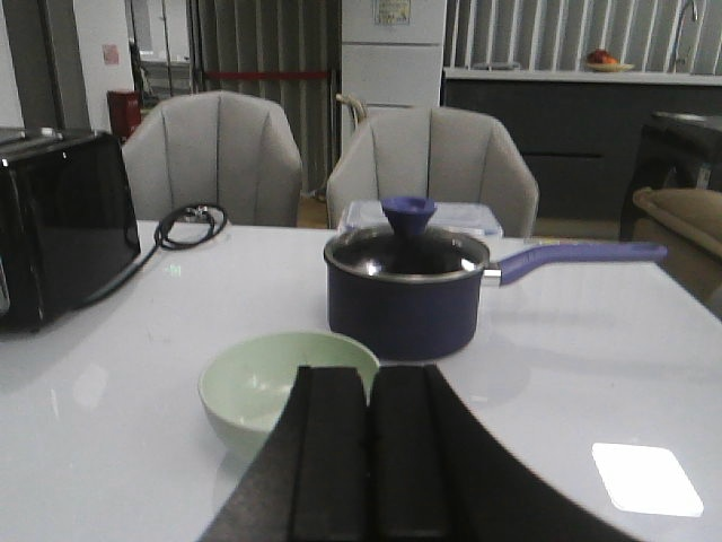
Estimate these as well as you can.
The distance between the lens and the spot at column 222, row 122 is 160.6 cm.
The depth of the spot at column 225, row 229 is 94.1 cm.
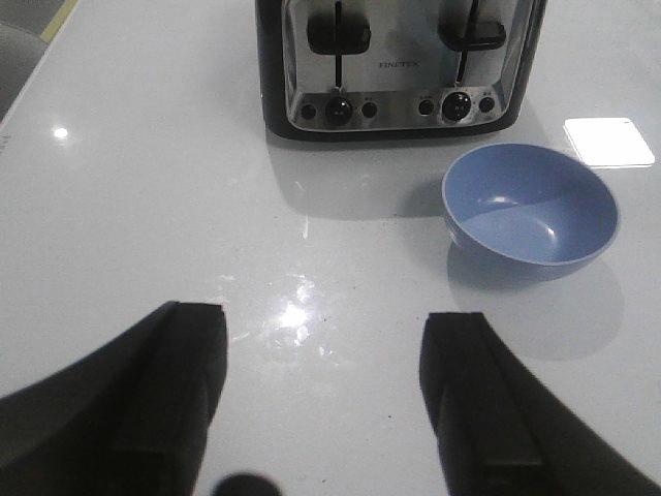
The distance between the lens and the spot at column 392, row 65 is 46.6 cm.
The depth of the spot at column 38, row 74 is 62.6 cm.
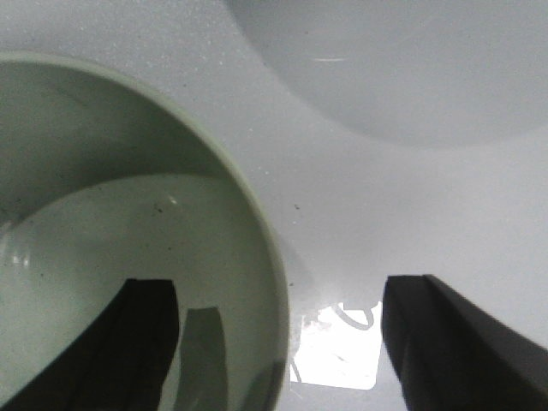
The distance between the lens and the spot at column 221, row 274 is 14.9 cm.
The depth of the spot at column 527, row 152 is 16.7 cm.
